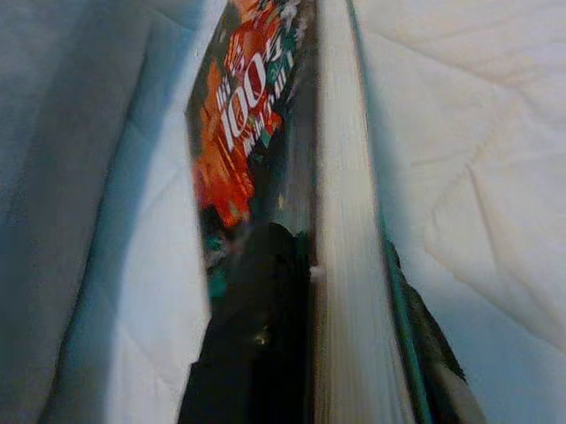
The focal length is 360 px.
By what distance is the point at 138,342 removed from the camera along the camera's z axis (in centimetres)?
20.9

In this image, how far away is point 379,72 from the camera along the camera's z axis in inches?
8.11

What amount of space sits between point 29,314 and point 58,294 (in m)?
0.018

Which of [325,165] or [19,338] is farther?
[19,338]

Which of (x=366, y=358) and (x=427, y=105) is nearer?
(x=366, y=358)

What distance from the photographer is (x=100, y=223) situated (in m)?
0.250

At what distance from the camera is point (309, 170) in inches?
4.13

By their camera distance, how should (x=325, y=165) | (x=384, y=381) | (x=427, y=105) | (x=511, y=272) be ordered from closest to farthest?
1. (x=384, y=381)
2. (x=325, y=165)
3. (x=511, y=272)
4. (x=427, y=105)

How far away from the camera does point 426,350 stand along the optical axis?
0.066 meters

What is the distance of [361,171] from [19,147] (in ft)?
0.555

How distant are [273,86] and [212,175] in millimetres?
83

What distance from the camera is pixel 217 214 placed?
0.653ft

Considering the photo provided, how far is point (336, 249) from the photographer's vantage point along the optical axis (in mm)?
82

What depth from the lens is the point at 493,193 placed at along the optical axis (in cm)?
16.1

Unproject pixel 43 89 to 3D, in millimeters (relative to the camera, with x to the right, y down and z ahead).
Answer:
(-123, -63, 186)

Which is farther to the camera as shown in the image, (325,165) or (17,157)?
(17,157)

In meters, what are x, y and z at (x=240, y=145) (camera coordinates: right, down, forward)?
(-0.019, -0.031, 0.171)

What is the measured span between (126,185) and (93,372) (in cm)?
12.1

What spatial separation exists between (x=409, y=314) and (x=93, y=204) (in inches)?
8.17

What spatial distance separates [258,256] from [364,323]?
0.025 metres

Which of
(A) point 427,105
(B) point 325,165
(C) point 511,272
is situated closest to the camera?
(B) point 325,165

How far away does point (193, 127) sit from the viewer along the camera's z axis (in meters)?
0.246

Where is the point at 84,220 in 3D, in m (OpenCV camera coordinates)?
(-0.117, 0.005, 0.212)
